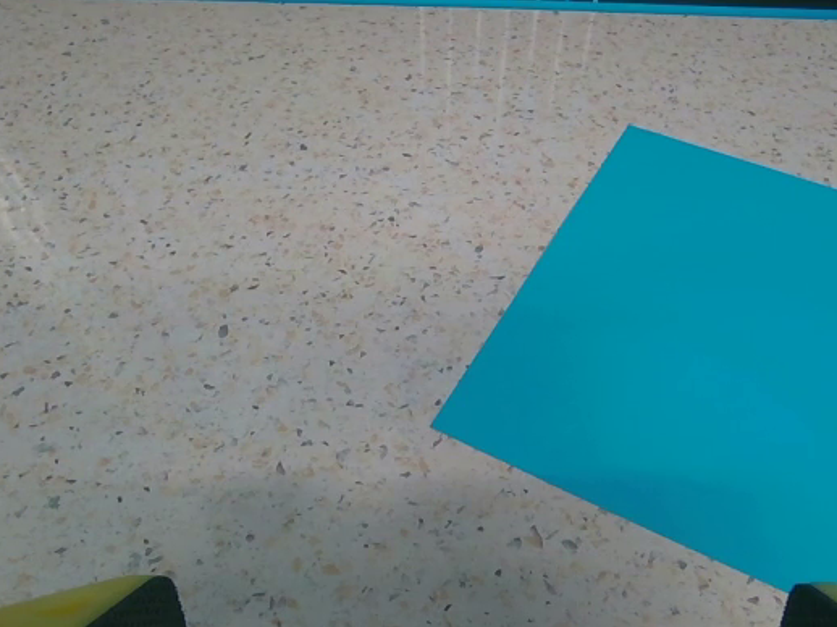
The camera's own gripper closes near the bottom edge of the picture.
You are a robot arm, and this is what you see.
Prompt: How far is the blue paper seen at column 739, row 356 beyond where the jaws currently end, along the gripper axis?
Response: 0.126 metres

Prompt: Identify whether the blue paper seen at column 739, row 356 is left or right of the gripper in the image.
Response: right

